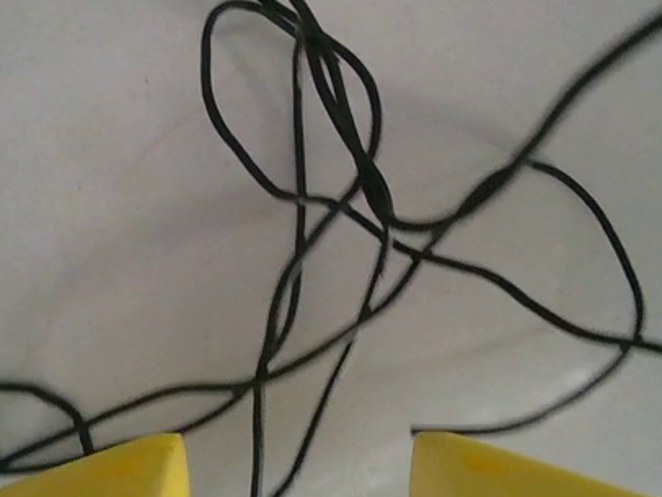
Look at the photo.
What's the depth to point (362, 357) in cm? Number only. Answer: 13.3
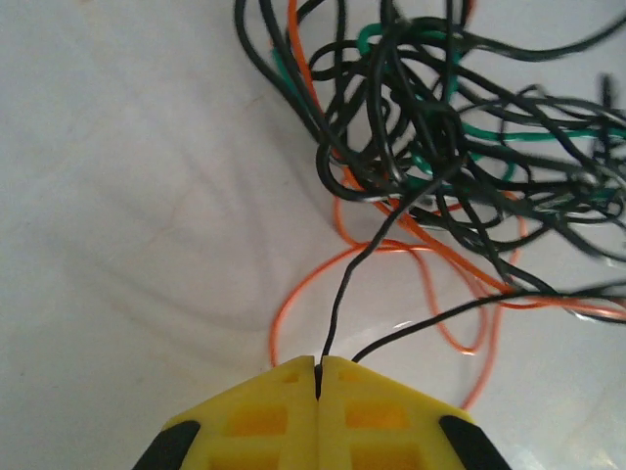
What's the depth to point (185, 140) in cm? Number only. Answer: 10.1
